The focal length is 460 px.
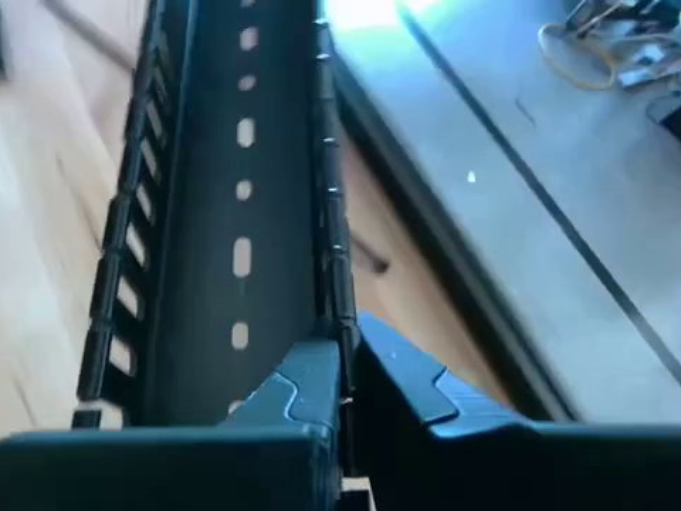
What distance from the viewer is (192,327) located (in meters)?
0.130

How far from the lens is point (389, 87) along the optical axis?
351mm

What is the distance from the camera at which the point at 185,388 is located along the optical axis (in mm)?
122

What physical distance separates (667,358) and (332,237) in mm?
337

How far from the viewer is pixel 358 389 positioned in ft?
0.297

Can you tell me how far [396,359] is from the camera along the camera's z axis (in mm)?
79

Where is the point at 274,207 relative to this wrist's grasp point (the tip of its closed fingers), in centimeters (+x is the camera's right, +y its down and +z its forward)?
(-2.4, -3.4, 3.8)

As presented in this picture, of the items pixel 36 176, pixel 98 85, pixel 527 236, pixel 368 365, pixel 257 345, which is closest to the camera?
pixel 368 365

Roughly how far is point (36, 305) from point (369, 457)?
17.4 cm

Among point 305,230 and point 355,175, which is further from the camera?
point 355,175

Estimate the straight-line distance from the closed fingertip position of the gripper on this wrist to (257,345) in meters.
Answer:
0.033

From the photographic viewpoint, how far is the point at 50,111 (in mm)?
234

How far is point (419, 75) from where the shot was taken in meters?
0.376

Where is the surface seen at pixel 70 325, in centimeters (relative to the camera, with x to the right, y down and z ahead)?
(-11.8, 3.1, 19.1)

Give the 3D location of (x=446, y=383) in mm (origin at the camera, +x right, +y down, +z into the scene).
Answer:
(16, 19, 71)

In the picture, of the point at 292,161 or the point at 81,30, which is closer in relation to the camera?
the point at 292,161

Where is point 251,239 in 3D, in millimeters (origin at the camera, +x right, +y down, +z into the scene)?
(-28, -5, 143)

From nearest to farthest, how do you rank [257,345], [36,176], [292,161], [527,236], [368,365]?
[368,365] < [257,345] < [292,161] < [36,176] < [527,236]

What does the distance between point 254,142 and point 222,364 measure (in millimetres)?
77

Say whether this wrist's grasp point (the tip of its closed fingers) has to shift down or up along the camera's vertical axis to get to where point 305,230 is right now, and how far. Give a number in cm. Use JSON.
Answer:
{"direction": "up", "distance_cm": 2.7}

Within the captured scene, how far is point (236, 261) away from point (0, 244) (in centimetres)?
13.3

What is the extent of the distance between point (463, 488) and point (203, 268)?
0.107 m

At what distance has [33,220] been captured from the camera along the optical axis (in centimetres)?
20.5

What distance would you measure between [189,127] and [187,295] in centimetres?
6.5

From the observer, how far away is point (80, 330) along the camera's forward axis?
0.630 ft

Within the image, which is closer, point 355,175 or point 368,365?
point 368,365

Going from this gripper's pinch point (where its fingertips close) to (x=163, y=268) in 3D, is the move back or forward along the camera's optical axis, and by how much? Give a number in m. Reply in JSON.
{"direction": "forward", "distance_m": 0.028}
